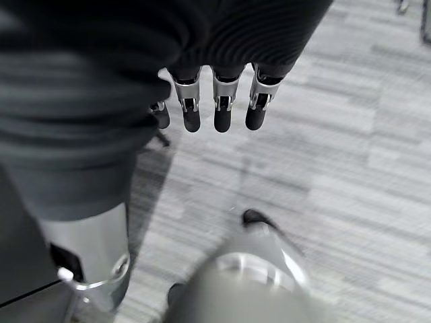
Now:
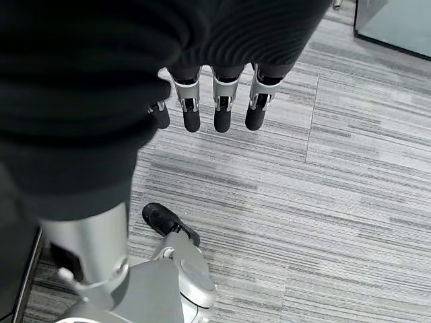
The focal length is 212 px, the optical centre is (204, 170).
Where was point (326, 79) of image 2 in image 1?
[391, 83]
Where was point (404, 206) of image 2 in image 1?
out of view
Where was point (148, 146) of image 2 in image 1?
[201, 143]
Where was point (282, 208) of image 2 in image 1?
[338, 215]
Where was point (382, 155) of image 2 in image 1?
out of view
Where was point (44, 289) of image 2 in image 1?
hidden
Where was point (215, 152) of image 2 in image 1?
[266, 152]
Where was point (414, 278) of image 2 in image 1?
out of view
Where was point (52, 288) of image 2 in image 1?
hidden
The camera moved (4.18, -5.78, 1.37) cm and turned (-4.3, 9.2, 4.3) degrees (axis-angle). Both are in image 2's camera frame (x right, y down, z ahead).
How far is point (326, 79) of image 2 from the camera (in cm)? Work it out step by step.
Same point in image 1: (391, 83)
Lens distortion: small
Corrected for the turn = (391, 83) rotated by (4.3, -9.2, -4.3) degrees = (336, 63)
Disparity in y = 63 - 79 = -16 px
Pixels from centre = 63 - 170 = -107 px
Depth = (focal length * move down - pixels from centre * move ahead) / disparity = (212 * (-5.78) - (-107) * 1.37) / (-16) = (-1225.36 - (-146.59)) / (-16) = -1078.77 / (-16) = 67.4 cm
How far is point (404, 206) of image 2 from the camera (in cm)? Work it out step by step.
Same point in image 1: out of view, so can't triangulate
Depth: about 61.7 cm
